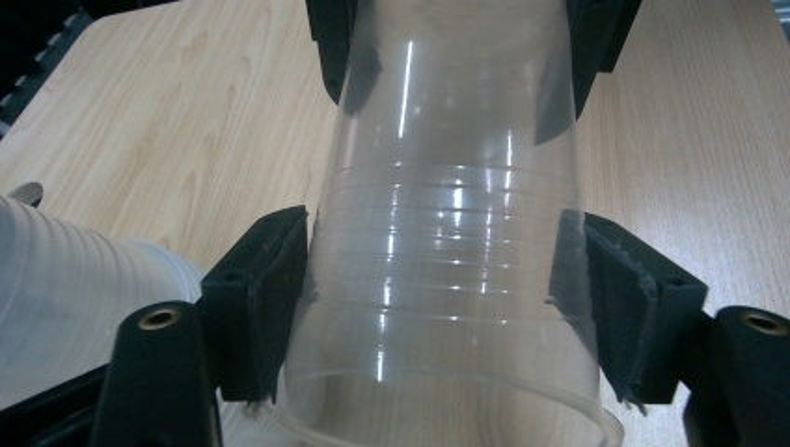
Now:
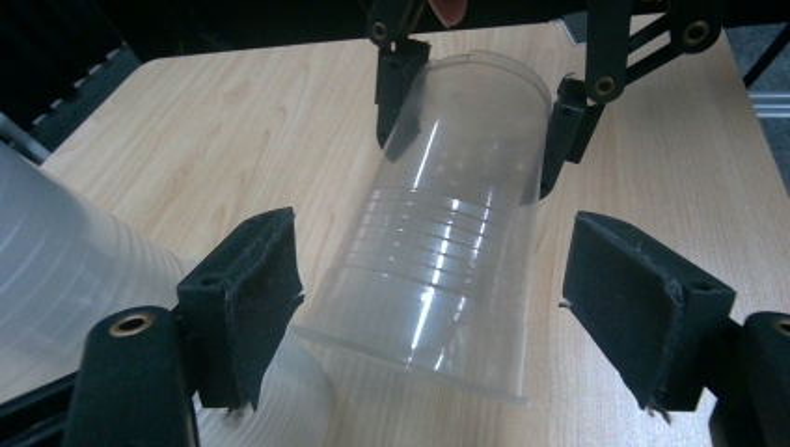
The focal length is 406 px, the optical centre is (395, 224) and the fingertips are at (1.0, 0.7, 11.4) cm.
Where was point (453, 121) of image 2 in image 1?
[426, 45]
